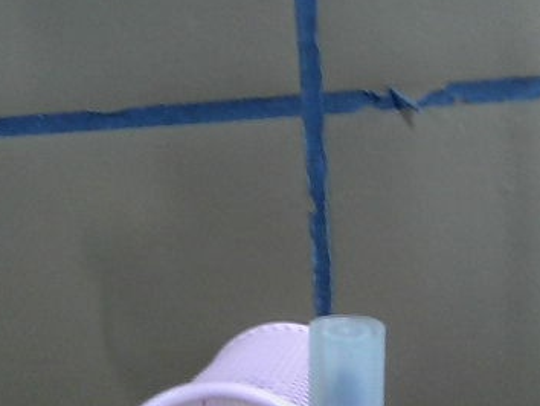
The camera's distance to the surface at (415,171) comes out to 30.2cm.
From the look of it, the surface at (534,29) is 28.7cm from the camera.
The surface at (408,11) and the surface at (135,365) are 20.5cm apart.
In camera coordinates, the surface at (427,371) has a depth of 30.7cm.
